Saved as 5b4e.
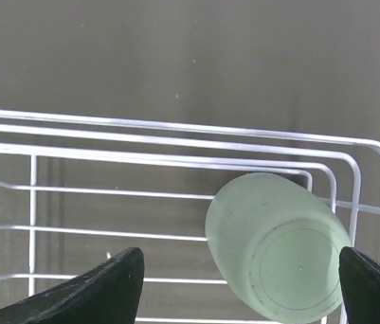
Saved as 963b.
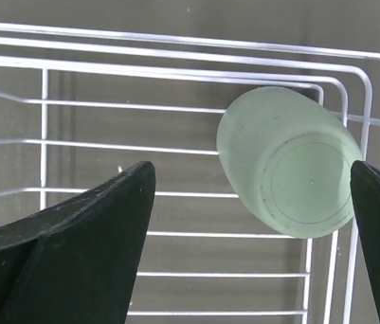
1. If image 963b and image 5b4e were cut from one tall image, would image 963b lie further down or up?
down
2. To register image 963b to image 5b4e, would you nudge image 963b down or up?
down
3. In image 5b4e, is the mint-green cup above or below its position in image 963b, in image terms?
below
